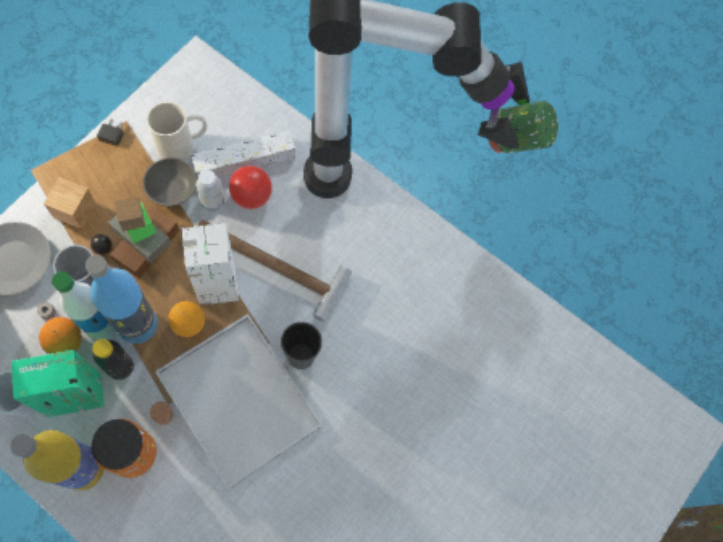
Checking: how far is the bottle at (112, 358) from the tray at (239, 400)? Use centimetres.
24
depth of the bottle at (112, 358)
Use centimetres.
119
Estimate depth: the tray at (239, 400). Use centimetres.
129
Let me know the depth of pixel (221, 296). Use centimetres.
132
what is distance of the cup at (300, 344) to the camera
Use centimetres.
134
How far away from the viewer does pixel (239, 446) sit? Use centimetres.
126
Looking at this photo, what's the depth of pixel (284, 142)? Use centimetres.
145
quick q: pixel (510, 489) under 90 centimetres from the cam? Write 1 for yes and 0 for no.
0
